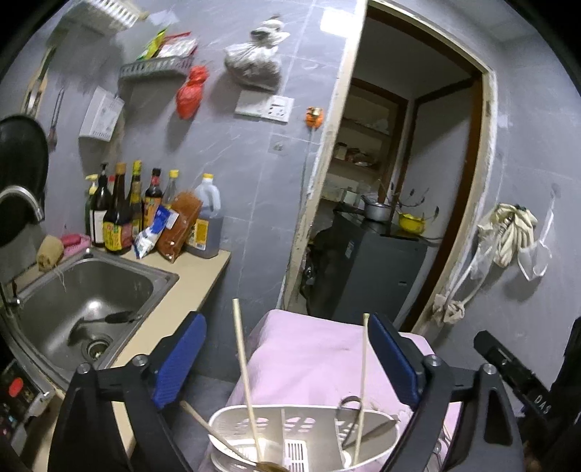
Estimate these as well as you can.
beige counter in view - yes
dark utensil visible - yes
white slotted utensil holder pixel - 301,432
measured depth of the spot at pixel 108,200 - 19.2 inches
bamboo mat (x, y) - can't see any bamboo mat
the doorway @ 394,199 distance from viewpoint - 69.7 inches
